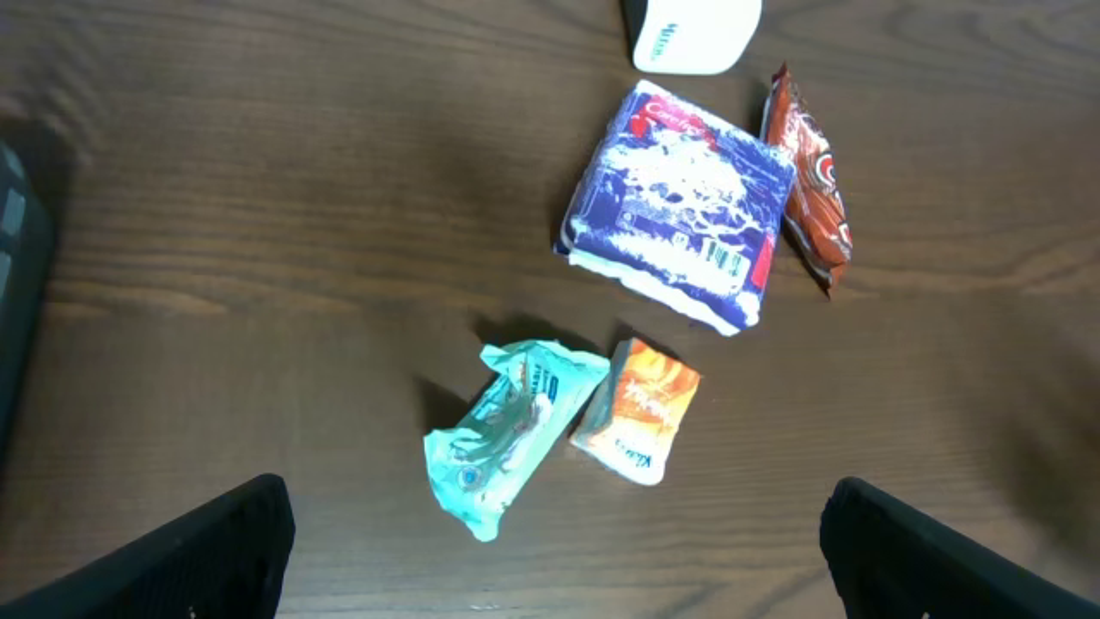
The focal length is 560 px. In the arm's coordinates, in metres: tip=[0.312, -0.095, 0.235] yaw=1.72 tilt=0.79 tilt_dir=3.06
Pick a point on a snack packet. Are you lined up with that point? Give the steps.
Snack packet: at (636, 411)
Where the gripper would land, going straight down: (457, 493)
Gap right in the image ~ 0.099 m
Gap up in the image ~ 0.047 m
Image right, in the arm's axes = (cos(yaw), sin(yaw)) = (cos(1.72), sin(1.72)) = (-0.149, 0.989)
Image up, in the arm's axes = (-sin(yaw), cos(yaw)) = (-0.989, -0.149)
Move = gap right * image right + gap up * image up = 0.099 * (-0.149, 0.989) + 0.047 * (-0.989, -0.149) = (-0.061, 0.091) m
Target = tip + move = (0.312, -0.095) + (-0.061, 0.091) = (0.251, -0.004) m
Length of the move = sqrt((-0.061)**2 + 0.091**2) = 0.110 m
Lined up (within 0.02 m)? 0.110 >= 0.02, so no
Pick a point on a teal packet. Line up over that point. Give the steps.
Teal packet: at (483, 454)
Where the gripper would land, going straight down: (457, 493)
Gap right in the image ~ 0.012 m
Gap up in the image ~ 0.020 m
Image right, in the arm's axes = (cos(yaw), sin(yaw)) = (cos(1.72), sin(1.72)) = (-0.149, 0.989)
Image up, in the arm's axes = (-sin(yaw), cos(yaw)) = (-0.989, -0.149)
Move = gap right * image right + gap up * image up = 0.012 * (-0.149, 0.989) + 0.020 * (-0.989, -0.149) = (-0.022, 0.009) m
Target = tip + move = (0.312, -0.095) + (-0.022, 0.009) = (0.290, -0.086) m
Length of the move = sqrt((-0.022)**2 + 0.009**2) = 0.024 m
Lined up before moving (within 0.02 m)? 0.024 >= 0.02, so no
